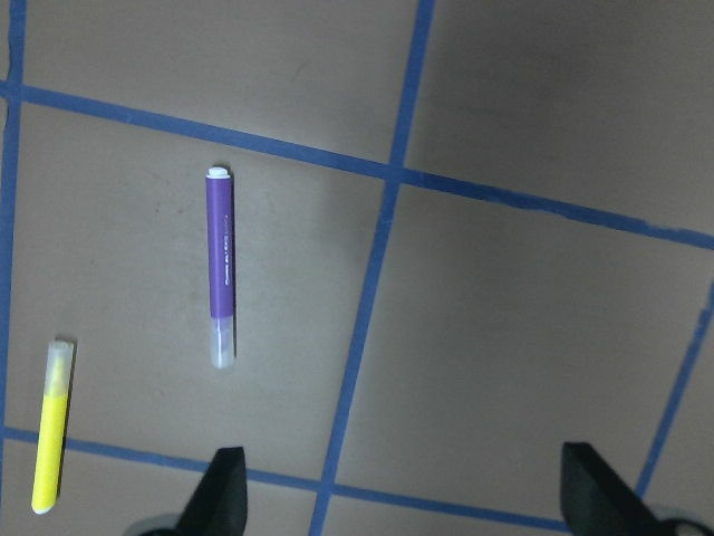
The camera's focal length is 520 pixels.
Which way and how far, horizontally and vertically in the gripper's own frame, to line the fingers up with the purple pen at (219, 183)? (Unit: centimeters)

left by 10.3; up by 9.2

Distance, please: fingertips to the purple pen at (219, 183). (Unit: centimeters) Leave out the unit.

22.6

